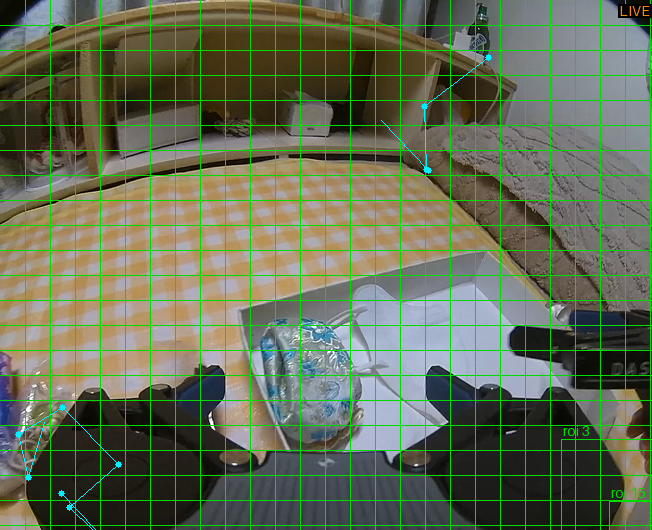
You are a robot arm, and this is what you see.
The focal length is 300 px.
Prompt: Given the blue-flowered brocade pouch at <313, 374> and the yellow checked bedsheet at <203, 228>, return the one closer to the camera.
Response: blue-flowered brocade pouch

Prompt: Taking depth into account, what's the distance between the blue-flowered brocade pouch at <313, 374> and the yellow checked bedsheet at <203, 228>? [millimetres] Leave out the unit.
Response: 268

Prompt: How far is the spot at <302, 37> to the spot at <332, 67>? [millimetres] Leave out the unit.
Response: 127

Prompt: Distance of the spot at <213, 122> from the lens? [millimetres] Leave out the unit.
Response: 569

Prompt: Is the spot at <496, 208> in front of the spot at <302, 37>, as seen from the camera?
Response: Yes

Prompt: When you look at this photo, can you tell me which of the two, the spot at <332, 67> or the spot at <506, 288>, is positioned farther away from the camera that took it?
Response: spot at <332, 67>

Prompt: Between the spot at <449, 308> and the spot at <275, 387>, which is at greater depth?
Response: spot at <449, 308>

